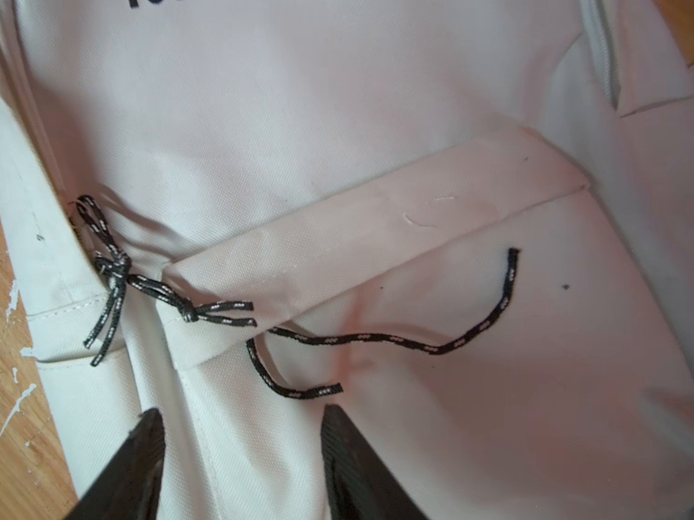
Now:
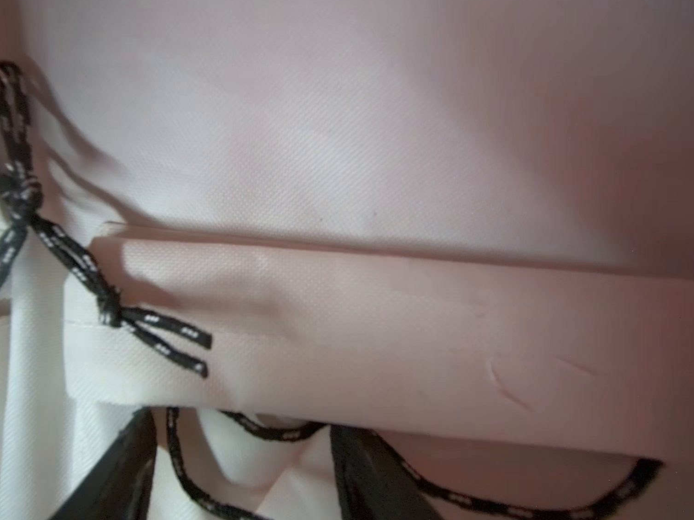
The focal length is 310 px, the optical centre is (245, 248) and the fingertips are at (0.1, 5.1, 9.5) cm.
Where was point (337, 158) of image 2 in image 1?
[279, 165]
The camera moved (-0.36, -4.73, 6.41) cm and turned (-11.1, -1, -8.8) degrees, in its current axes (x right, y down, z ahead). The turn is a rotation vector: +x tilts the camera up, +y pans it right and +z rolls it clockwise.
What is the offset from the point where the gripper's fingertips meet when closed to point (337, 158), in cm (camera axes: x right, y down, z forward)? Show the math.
Match in image 1: (279, 165)
Lens distortion: small, but non-square pixels can throw off triangulation
Depth ≈ 8.1 cm
Right of the camera ≈ 2.4 cm
Down from the camera ≈ -2.2 cm
Offset = (right, down, depth) − fingertips = (2.4, -2.2, 8.1) − (0.1, 5.1, 9.5) = (2.3, -7.3, -1.4) cm
Is that point where the fingertips would close? no
